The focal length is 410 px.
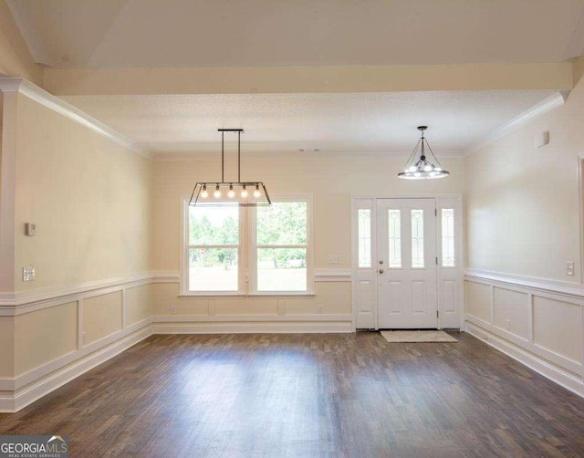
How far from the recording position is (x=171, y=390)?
3.87m

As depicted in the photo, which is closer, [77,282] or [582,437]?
[582,437]

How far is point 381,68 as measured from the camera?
3.76 metres

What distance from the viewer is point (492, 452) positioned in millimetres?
2695

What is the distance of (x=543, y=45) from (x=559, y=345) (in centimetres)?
283

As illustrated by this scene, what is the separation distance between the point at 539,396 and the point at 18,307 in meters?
4.62

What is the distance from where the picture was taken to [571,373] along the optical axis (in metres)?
3.80

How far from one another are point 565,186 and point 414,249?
272 centimetres

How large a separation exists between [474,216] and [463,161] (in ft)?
3.17

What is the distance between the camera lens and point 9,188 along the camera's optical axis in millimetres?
3412

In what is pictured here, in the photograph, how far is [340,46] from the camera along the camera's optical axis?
3609 mm

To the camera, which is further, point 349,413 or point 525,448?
point 349,413

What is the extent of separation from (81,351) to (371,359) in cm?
328

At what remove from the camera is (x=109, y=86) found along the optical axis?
3.80 m

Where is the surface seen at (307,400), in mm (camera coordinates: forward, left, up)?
(3576, -141, -1515)

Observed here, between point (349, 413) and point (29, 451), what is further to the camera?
point (349, 413)

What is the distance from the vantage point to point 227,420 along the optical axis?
320cm

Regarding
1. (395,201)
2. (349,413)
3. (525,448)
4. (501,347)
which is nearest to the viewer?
(525,448)

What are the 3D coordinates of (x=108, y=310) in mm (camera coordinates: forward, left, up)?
(5012, 2270, -1008)

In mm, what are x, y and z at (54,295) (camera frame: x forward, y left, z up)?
(3908, 2288, -637)

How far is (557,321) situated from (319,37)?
11.7 ft

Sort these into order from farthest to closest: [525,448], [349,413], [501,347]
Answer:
[501,347]
[349,413]
[525,448]

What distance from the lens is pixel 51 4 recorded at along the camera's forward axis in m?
3.36
